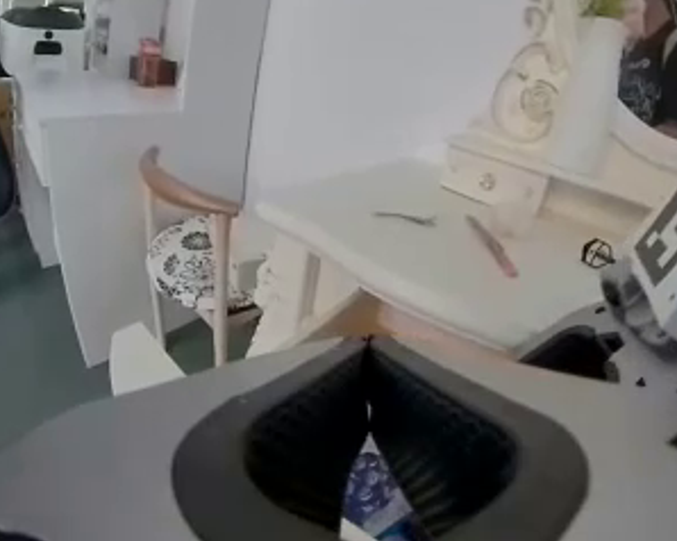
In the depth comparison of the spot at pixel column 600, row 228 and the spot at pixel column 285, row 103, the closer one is the spot at pixel column 600, row 228.
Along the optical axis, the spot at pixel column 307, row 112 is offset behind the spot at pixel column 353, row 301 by 47.8 cm.
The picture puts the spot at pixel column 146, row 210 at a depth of 83.6 cm.
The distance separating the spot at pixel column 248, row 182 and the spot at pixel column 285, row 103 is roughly 31.6 cm.
